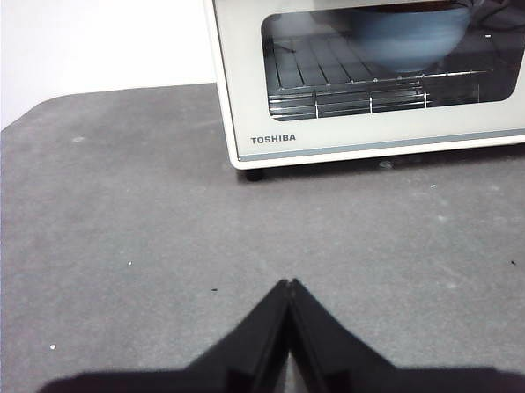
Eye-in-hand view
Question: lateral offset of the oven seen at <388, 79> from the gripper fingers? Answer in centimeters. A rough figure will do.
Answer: 9 cm right.

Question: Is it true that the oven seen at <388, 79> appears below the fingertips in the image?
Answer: No.

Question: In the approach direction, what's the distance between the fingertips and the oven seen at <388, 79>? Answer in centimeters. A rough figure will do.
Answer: 27 cm.

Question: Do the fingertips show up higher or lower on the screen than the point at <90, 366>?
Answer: Higher.

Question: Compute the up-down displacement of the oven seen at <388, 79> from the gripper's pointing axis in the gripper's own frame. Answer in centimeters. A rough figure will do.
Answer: 6 cm up.

